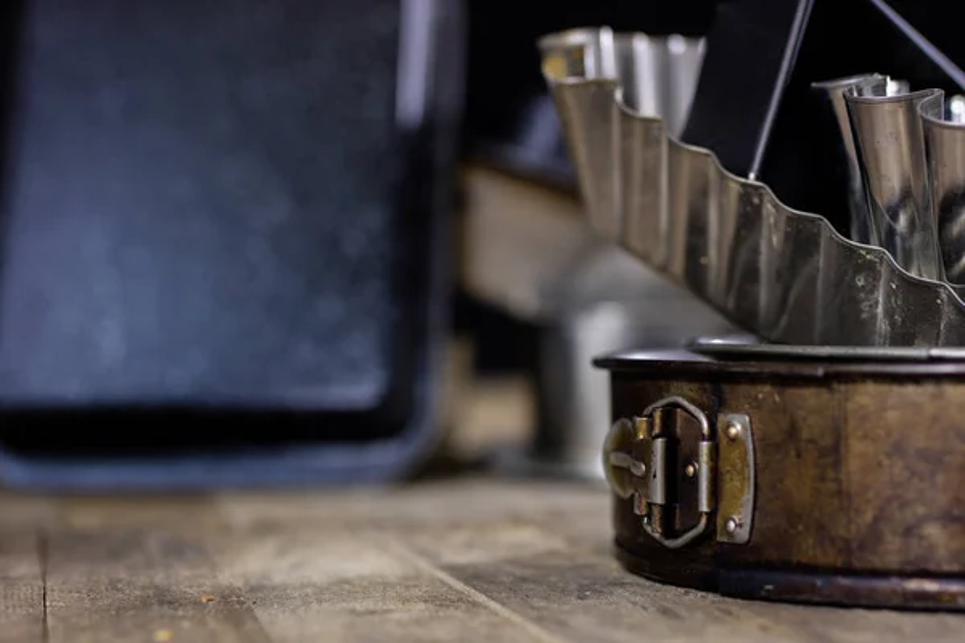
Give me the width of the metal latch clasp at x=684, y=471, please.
1.9 inches
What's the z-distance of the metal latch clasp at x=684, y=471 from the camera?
22.3 inches
